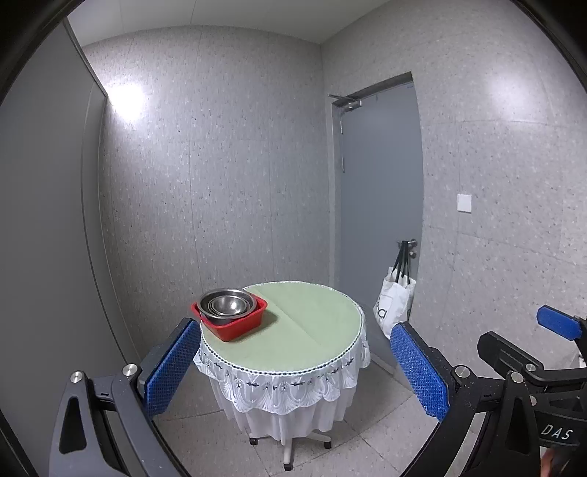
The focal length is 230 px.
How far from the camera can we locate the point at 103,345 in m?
1.005

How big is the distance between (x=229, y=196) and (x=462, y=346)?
6.028 feet

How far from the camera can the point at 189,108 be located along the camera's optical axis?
1288 mm

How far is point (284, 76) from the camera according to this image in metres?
1.517

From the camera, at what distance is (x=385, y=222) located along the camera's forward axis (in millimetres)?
1566

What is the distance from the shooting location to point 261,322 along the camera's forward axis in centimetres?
67.2

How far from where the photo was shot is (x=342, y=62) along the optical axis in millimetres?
1455

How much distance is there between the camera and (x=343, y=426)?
107.8 cm

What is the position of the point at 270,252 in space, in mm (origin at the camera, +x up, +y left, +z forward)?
(12, 147, 1876)

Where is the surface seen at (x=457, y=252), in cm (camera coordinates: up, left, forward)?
(0.8, -90.3, 98.7)

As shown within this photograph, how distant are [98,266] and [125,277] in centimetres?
25.5

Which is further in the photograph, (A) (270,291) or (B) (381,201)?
(B) (381,201)

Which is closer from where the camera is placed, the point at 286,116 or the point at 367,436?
the point at 367,436

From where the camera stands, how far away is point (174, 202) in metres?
1.439

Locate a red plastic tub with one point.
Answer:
(234, 323)

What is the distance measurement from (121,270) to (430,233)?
2.088 m

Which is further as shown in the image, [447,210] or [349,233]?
[349,233]

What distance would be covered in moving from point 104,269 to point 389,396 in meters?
2.206
